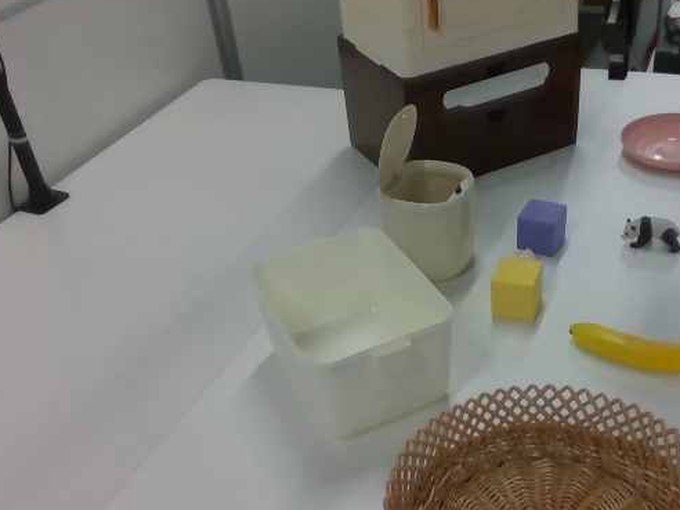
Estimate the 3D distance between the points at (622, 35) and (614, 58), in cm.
6.0
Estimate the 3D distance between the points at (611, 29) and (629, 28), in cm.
4.5
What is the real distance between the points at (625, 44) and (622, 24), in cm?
4.2
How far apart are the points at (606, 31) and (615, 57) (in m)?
0.064
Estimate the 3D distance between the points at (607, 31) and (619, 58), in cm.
6.6
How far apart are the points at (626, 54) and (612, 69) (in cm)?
2.4
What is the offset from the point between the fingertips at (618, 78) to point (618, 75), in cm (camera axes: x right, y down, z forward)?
-0.4, 0.1, -1.6
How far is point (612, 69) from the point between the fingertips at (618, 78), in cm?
2.2
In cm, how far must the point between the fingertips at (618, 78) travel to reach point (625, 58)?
3.0
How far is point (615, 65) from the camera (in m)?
1.043
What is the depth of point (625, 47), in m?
1.009
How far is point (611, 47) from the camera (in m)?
1.015
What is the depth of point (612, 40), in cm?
99.6
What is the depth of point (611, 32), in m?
0.980
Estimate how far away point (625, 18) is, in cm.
99.4
